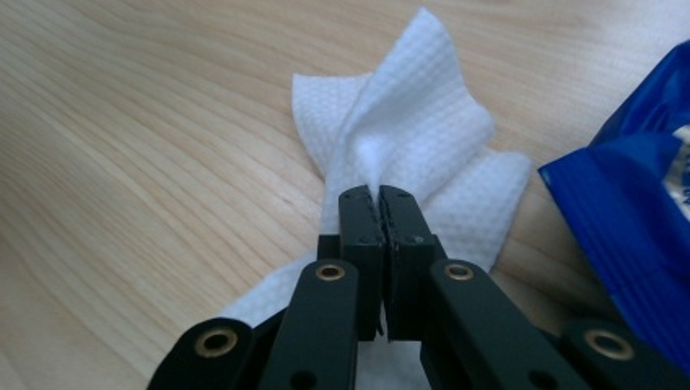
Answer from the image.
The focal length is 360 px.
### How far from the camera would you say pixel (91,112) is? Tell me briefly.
Looks like 15.9 cm.

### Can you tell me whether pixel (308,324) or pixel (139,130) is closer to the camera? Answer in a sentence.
Pixel (308,324) is nearer.

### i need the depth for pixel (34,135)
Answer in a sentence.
It's about 15.6 cm away.

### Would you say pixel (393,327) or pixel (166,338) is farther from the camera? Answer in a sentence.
That's pixel (166,338).

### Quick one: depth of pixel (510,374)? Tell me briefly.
Maybe 4.6 cm.

